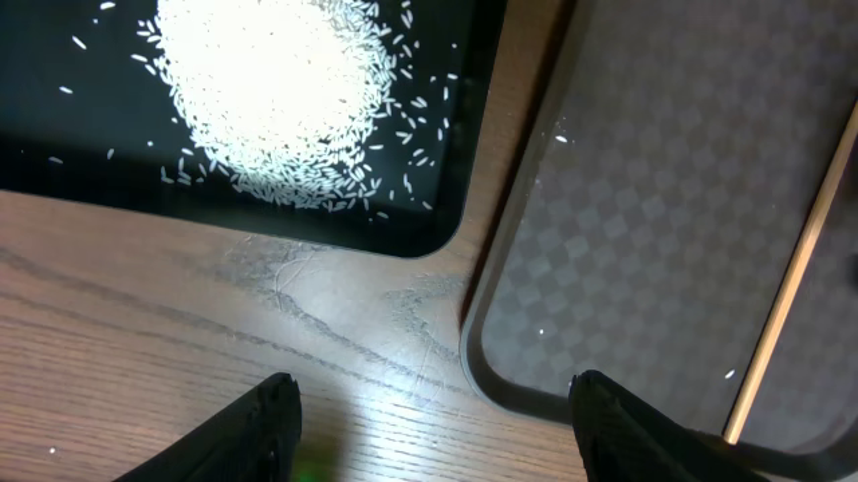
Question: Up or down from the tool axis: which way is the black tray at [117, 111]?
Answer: up

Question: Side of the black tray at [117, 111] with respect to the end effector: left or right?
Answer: left

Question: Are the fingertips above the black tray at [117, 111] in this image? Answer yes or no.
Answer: no

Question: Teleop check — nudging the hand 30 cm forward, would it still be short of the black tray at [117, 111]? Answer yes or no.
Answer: no

